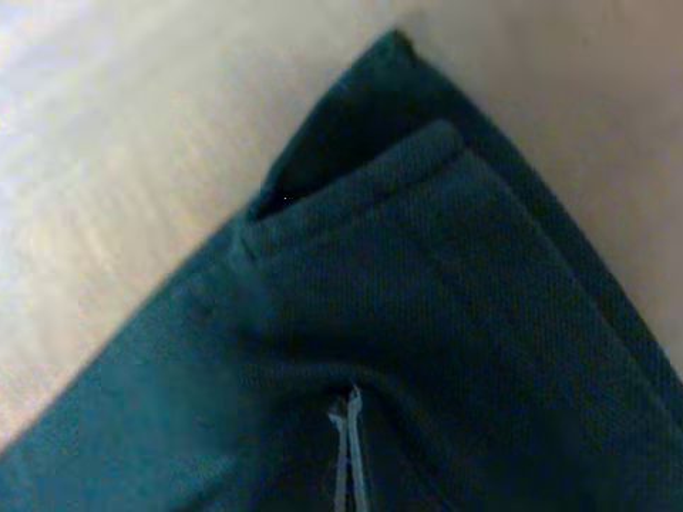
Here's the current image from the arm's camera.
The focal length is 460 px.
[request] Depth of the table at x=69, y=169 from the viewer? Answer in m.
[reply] 0.127 meters, roughly.
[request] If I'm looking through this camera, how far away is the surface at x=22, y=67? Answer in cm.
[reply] It's about 13.3 centimeters away.
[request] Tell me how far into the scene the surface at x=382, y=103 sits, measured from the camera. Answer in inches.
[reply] Estimated at 3.9 inches.
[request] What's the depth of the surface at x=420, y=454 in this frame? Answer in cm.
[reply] Close to 9.4 centimeters.
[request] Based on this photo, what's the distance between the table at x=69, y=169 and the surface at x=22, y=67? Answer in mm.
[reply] ~36 millimeters
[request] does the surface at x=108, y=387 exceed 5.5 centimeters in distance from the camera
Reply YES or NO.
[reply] YES.
